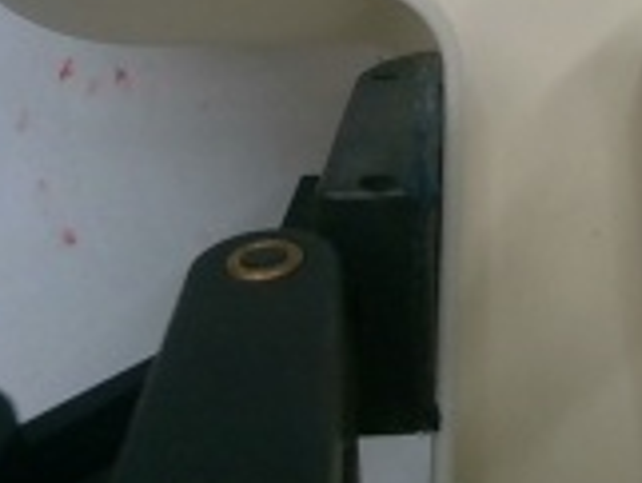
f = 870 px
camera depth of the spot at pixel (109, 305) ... 170 mm.
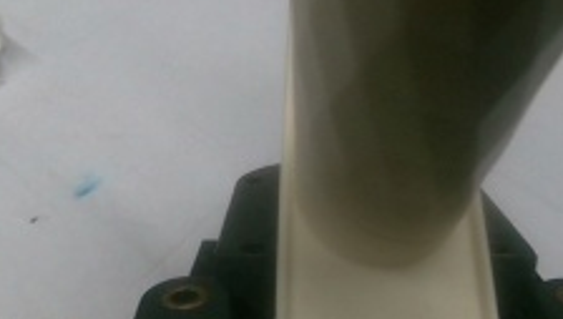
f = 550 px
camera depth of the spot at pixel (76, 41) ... 276 mm.
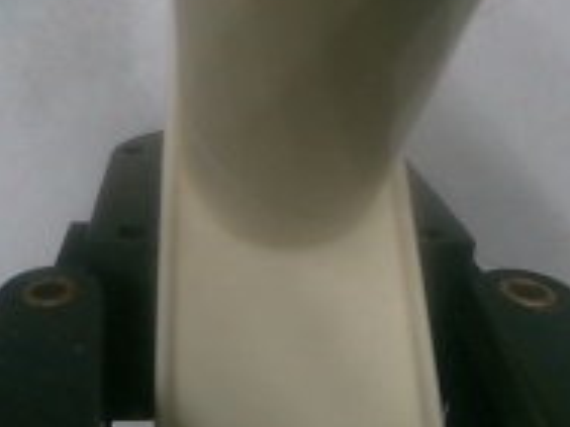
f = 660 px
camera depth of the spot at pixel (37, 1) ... 225 mm.
